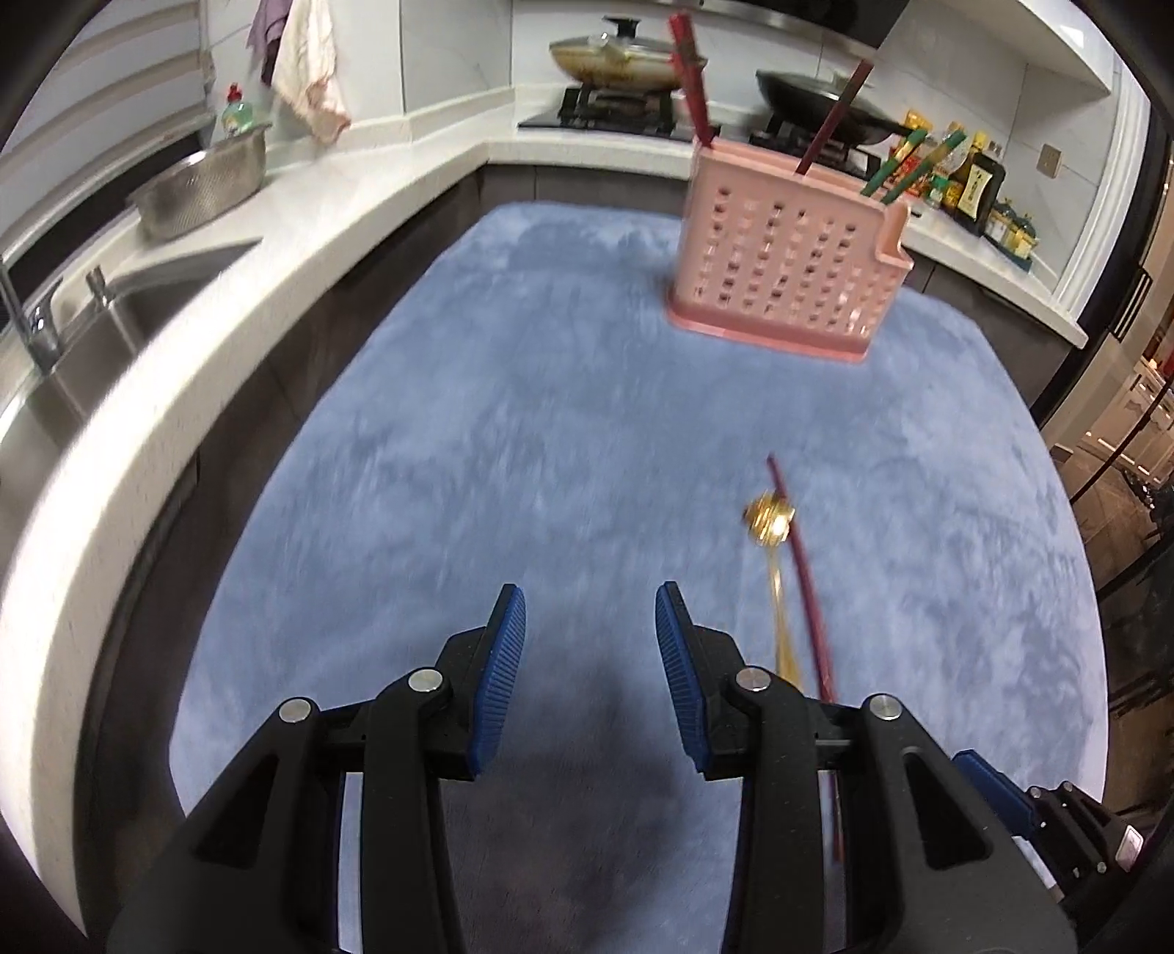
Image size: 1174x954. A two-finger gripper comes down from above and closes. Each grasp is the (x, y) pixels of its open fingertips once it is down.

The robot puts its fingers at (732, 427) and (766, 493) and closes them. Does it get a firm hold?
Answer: No

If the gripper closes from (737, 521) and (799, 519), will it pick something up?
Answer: Yes

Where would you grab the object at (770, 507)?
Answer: [[754, 484], [785, 561]]

